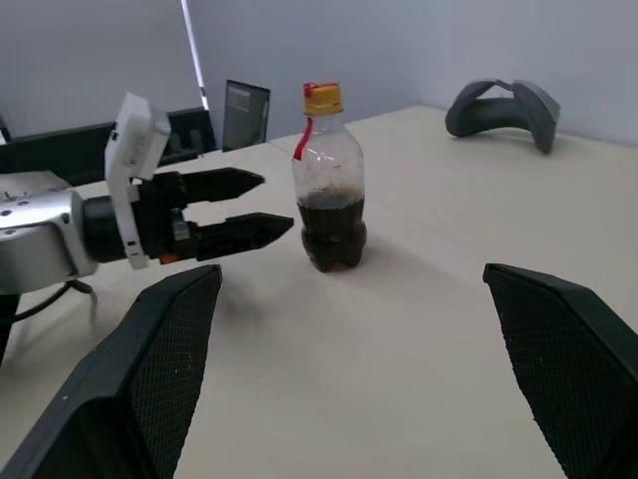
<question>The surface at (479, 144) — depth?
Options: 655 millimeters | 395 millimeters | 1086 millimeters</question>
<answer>655 millimeters</answer>
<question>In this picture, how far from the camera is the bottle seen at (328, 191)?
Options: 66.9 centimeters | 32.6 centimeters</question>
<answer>32.6 centimeters</answer>
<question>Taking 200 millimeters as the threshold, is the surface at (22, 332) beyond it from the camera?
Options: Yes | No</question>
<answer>Yes</answer>
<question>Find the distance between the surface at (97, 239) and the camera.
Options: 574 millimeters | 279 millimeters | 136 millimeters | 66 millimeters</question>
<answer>279 millimeters</answer>
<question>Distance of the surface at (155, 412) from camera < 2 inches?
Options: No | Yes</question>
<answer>No</answer>
